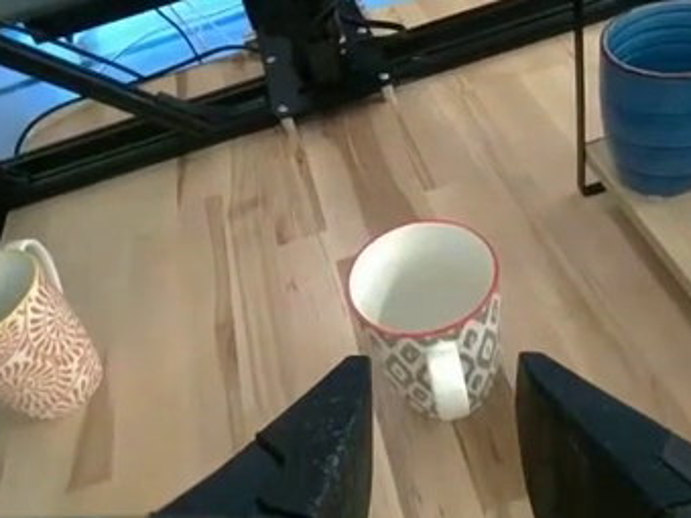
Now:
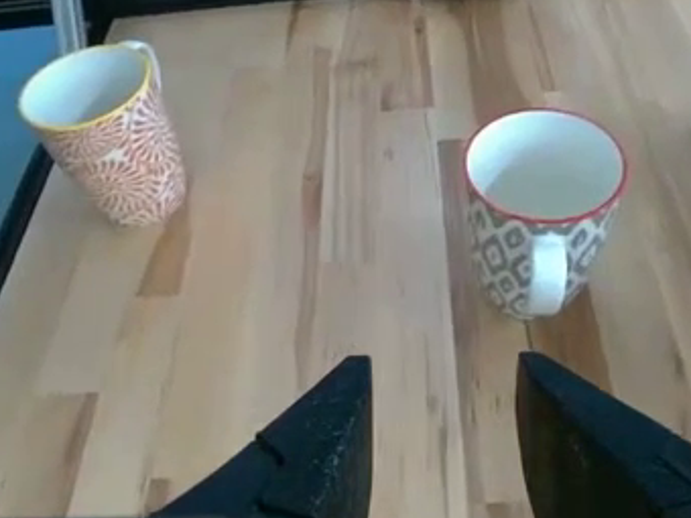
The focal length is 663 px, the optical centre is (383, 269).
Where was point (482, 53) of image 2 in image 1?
[362, 168]
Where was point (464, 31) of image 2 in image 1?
[342, 150]
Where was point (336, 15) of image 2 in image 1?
[220, 162]
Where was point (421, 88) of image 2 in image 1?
[312, 214]
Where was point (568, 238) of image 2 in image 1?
[459, 342]
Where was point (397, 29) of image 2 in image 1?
[279, 162]
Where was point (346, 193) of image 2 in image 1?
[258, 334]
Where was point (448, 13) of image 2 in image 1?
[323, 136]
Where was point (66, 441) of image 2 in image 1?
out of view
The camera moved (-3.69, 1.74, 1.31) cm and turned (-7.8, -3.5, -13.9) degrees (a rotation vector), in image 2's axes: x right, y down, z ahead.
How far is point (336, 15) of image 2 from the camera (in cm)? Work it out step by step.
Same point in image 1: (220, 162)
Lens distortion: small
With the camera's turn undone = (220, 162) rotated by (7.8, 3.5, 13.9) degrees = (299, 37)
Parallax in x = 299 - 336 = -37 px
Pixels from centre = 299 - 383 = -84 px
Depth = (focal length * move right - pixels from centre * move ahead) / parallax = (663 * (-3.69) - (-84) * 1.31) / (-37) = (-2446.47 - (-110.04)) / (-37) = -2336.43 / (-37) = 63.1 cm
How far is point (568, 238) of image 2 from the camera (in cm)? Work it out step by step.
Same point in image 1: (459, 342)
Lens distortion: small
With the camera's turn undone = (459, 342) rotated by (7.8, 3.5, 13.9) degrees = (490, 274)
Parallax in x = 490 - 568 = -78 px
Pixels from centre = 490 - 383 = 107 px
Depth = (focal length * move right - pixels from centre * move ahead) / parallax = (663 * (-3.69) - 107 * 1.31) / (-78) = (-2446.47 - 140.17) / (-78) = -2586.64 / (-78) = 33.2 cm
